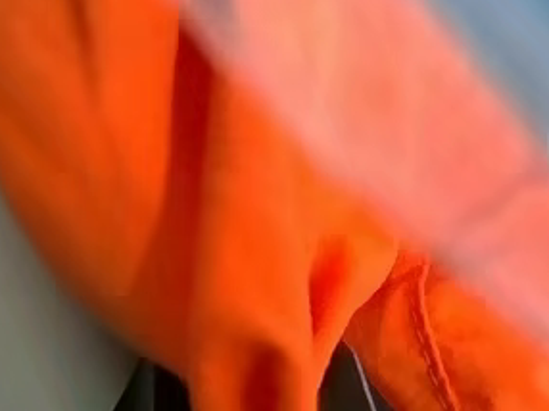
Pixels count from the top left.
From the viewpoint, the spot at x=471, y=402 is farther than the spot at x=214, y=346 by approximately 27 mm.
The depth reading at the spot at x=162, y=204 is 73 mm.
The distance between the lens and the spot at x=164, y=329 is 69 mm.
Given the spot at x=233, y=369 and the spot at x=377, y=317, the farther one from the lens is the spot at x=377, y=317.
